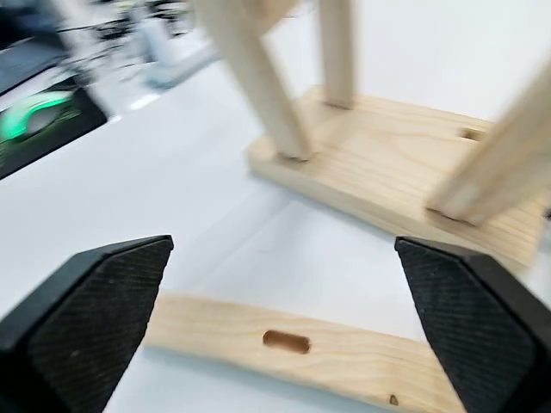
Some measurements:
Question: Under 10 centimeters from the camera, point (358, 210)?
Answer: nope

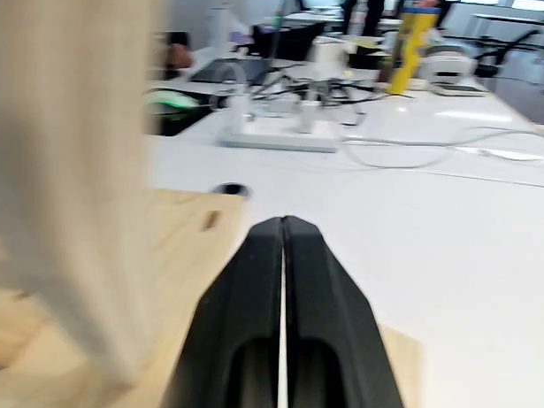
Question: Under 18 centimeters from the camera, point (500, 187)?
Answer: nope

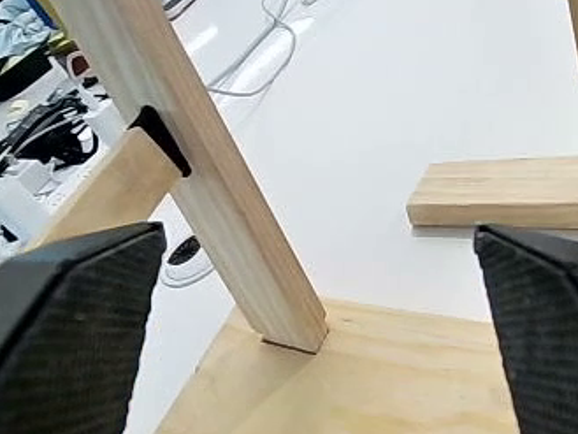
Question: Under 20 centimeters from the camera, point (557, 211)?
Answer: nope

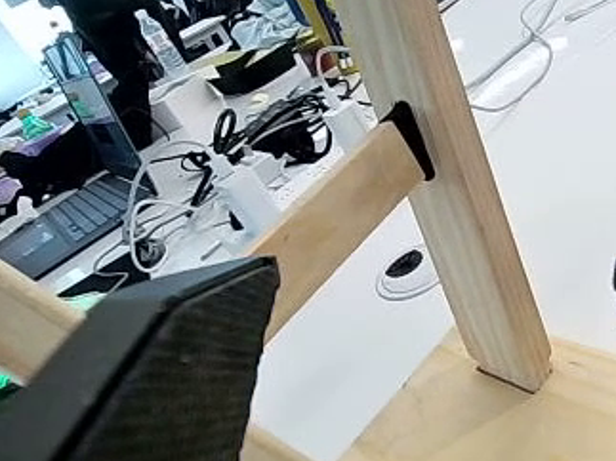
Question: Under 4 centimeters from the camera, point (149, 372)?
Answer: nope

